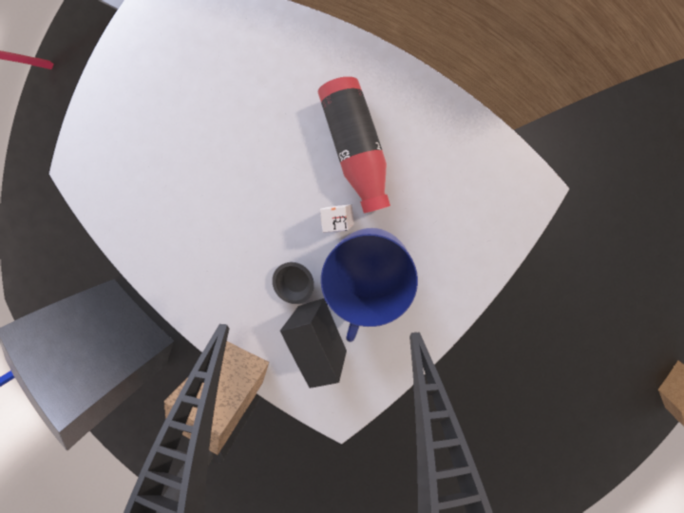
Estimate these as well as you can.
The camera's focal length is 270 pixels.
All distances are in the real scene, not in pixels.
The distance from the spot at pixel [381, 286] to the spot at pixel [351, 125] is 7.2 inches.
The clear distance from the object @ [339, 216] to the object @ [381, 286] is 0.2 inches.
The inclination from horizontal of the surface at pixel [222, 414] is 90°.
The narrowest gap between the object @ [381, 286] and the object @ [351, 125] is 0.7 inches.
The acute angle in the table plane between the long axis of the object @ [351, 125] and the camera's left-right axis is 73°.
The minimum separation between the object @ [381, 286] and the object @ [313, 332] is 0.8 inches.
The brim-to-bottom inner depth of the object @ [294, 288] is 0.5 inches.
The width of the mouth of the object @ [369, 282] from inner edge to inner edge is 3.5 inches.
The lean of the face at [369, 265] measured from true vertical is 90°.
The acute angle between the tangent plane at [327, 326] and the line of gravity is 0°.
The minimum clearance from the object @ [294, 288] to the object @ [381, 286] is 1.0 inches.
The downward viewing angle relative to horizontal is 75°.
